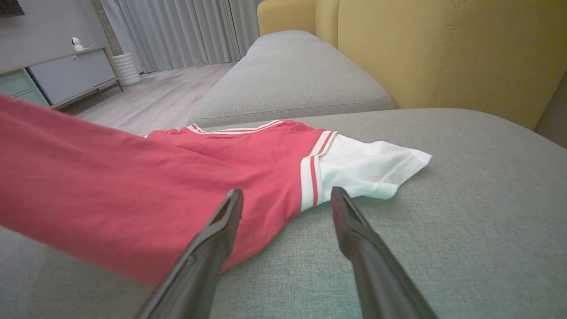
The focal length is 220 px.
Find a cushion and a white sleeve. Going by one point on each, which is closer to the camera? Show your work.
Cushion: pixel (294, 79), depth ~ 61.8 cm
White sleeve: pixel (366, 167), depth ~ 20.0 cm
Compare the depths: 20.0 < 61.8
Closer: white sleeve
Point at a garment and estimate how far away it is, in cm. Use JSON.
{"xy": [138, 211], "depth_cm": 16.8}
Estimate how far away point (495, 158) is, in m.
0.227
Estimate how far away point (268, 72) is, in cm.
70.2
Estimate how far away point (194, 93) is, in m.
2.074
